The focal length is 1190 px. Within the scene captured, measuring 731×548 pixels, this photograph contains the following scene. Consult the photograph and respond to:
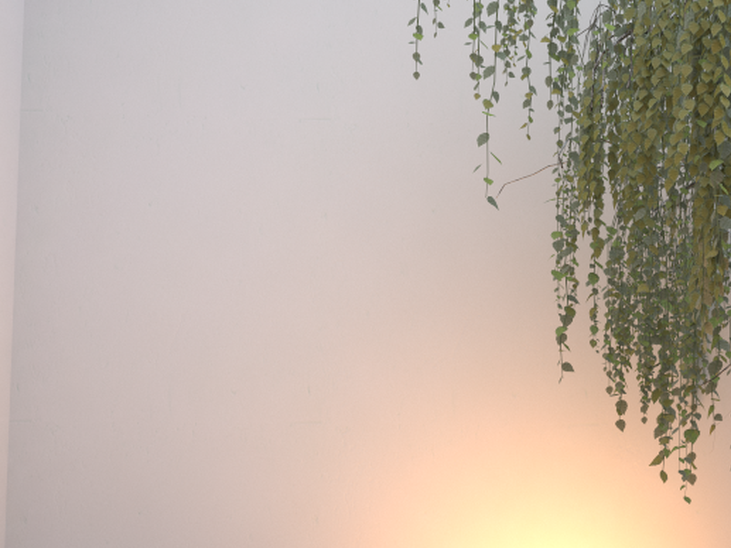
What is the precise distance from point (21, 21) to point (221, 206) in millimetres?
752

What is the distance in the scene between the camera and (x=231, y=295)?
3.70 meters

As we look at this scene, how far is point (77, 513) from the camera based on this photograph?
3.69 meters

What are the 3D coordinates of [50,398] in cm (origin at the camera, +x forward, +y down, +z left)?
(375, 37, 85)

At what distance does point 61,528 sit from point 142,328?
1.97ft

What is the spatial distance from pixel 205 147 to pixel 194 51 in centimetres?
28

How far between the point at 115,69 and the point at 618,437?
5.85 ft

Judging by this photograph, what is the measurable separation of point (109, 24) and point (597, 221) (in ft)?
6.21

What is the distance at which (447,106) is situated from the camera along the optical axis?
367 cm

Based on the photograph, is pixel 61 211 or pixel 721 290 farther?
pixel 61 211

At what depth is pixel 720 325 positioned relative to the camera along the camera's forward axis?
3.41m

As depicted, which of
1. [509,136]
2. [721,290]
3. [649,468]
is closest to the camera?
[721,290]

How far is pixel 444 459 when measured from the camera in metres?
3.51

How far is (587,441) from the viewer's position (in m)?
3.43

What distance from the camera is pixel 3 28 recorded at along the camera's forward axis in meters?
3.82

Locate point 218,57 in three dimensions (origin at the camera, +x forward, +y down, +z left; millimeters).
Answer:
(3816, -607, 402)

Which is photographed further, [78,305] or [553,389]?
[78,305]

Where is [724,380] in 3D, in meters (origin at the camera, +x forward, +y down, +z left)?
(3.38, 0.30, -1.02)

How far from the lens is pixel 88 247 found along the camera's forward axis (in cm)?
380

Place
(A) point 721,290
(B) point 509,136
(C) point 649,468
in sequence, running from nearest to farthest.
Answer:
(A) point 721,290, (C) point 649,468, (B) point 509,136

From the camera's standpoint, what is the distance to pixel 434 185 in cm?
364

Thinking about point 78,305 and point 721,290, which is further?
point 78,305

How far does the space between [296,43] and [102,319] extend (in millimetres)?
955
